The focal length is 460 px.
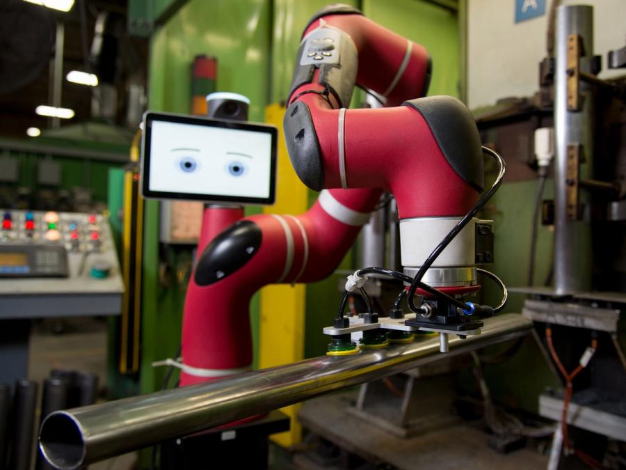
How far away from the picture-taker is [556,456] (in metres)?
1.29

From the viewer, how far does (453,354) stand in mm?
746

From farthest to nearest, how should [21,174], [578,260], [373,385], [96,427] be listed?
[21,174]
[373,385]
[578,260]
[96,427]

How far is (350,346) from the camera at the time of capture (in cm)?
62

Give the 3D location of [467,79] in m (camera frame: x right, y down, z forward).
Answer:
(0.69, -0.70, 2.08)

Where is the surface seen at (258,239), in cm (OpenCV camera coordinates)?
(-12, 1, 101)

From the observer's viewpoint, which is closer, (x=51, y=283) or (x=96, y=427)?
(x=96, y=427)

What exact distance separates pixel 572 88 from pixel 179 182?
1076 mm

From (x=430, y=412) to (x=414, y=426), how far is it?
0.42 feet

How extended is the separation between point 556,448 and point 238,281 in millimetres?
1015

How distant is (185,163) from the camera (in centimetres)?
111

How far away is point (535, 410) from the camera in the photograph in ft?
5.85

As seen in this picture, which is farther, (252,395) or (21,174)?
(21,174)

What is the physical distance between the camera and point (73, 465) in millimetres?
423

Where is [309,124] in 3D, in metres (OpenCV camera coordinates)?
(0.00, -0.14, 0.58)

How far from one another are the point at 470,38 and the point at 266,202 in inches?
54.9

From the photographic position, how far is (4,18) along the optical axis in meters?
1.73

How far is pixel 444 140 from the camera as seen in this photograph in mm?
581

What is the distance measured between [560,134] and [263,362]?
155 cm

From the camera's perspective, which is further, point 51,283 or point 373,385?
point 373,385

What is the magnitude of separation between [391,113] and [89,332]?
579 centimetres

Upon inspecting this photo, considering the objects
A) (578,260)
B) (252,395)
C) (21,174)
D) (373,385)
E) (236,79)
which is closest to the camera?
(252,395)

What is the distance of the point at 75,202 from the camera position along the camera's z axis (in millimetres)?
6133
